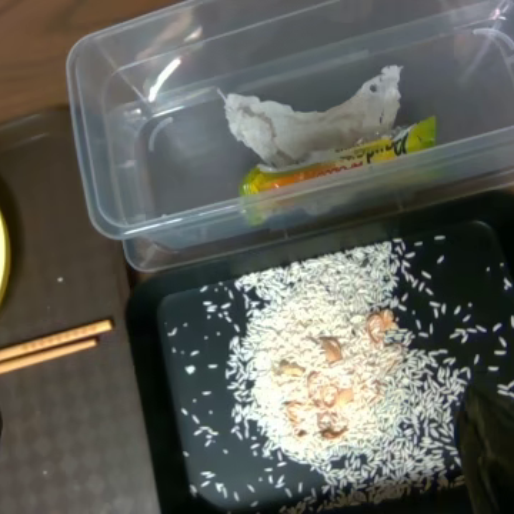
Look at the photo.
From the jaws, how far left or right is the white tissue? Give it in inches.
1.6 inches to the right

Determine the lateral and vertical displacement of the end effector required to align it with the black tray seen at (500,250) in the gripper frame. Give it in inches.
7.6 inches to the right and 2.3 inches down

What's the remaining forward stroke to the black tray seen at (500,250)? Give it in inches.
about 8.7 inches

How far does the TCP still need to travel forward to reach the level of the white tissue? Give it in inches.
about 10.5 inches

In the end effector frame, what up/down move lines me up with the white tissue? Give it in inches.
0.5 inches up

